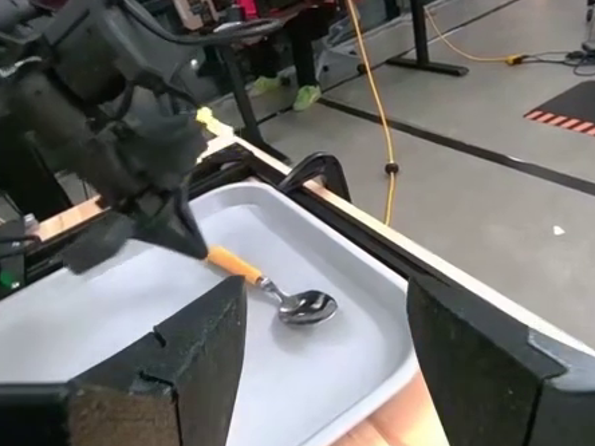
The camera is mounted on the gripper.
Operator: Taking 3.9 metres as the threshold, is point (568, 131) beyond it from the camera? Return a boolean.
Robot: False
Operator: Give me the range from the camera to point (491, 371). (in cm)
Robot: 7.1 centimetres.
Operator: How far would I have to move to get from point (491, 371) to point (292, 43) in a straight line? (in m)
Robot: 2.963 metres.
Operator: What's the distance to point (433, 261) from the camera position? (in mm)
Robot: 362 millimetres.
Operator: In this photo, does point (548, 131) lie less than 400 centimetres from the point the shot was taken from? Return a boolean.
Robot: True
